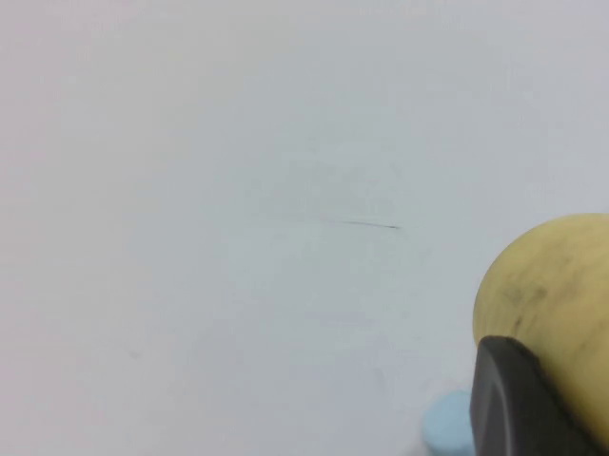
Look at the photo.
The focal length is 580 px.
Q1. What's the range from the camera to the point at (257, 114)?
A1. 31.5 cm

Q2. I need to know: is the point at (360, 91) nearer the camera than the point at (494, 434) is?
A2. No

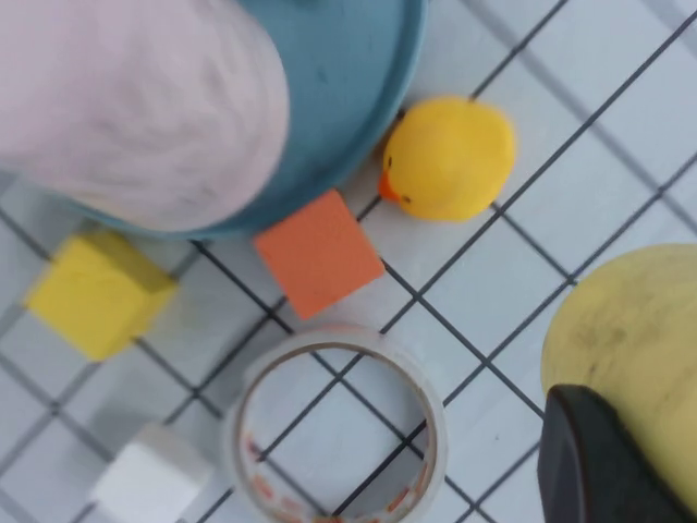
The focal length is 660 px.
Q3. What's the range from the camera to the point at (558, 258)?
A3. 28.7 cm

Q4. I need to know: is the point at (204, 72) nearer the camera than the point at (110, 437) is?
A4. Yes

